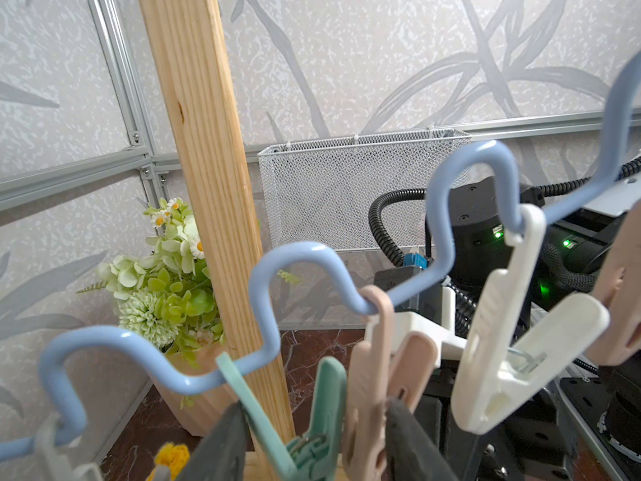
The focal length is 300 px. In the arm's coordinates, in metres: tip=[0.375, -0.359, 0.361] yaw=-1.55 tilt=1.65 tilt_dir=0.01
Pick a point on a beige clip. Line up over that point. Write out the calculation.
Beige clip: at (378, 380)
Where the gripper would land: (317, 431)
Offset right in the image ≈ 0.021 m
Offset up in the image ≈ 0.003 m
Image right, in the arm's axes = (cos(yaw), sin(yaw)) = (cos(-1.55), sin(-1.55)) = (0.021, -1.000)
Image up, in the arm's axes = (-sin(yaw), cos(yaw)) = (1.000, 0.021)
Move = offset right × image right + offset up × image up = 0.021 × (0.021, -1.000) + 0.003 × (1.000, 0.021) = (0.003, -0.021) m
Target = tip + move = (0.375, -0.359) + (0.003, -0.021) = (0.378, -0.380) m
Length of the move = √(0.003² + (-0.021)²) = 0.021 m
Lined up already (within 0.02 m)? 0.021 ≥ 0.02, so no
